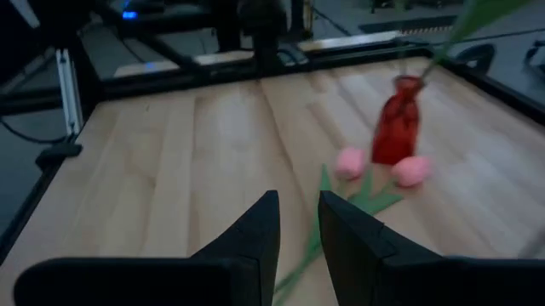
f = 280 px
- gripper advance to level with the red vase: 233 mm
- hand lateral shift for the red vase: right by 139 mm
